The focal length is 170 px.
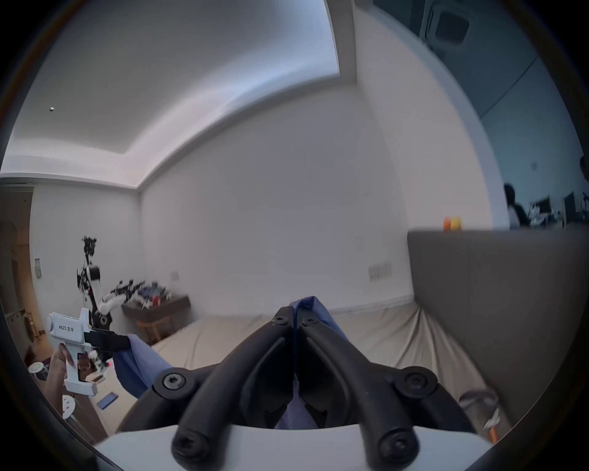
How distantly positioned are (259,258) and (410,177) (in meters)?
1.281

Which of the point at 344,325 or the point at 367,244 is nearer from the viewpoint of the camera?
the point at 344,325

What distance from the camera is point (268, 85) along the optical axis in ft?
4.039

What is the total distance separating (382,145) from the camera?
1.132m

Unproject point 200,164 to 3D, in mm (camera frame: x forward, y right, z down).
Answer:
(1610, -1022, -777)

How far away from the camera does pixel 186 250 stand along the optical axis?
168.9 cm

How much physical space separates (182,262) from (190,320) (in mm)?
751

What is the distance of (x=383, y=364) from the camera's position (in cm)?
56.2

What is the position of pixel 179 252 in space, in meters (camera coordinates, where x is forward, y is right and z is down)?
(1.732, -1.345, 0.192)

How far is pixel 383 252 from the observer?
1.172 m

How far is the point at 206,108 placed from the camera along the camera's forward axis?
141.6 cm

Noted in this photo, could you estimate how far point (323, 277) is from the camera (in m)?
1.298

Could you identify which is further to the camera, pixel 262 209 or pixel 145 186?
pixel 145 186

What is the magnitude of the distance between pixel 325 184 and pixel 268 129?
2.473 feet

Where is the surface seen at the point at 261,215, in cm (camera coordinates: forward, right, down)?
(142.5, -27.9, -16.7)

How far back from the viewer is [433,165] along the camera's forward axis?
0.595 m

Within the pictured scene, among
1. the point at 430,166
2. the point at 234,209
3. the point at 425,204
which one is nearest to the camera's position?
the point at 430,166

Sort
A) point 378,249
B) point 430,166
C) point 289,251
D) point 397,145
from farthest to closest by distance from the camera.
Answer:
1. point 289,251
2. point 378,249
3. point 397,145
4. point 430,166

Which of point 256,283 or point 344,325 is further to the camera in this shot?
point 256,283

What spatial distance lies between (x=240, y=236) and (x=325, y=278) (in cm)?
80.2

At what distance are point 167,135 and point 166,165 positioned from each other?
40.6 centimetres

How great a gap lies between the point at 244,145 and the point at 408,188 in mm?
1431

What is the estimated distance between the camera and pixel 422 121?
1.755 feet
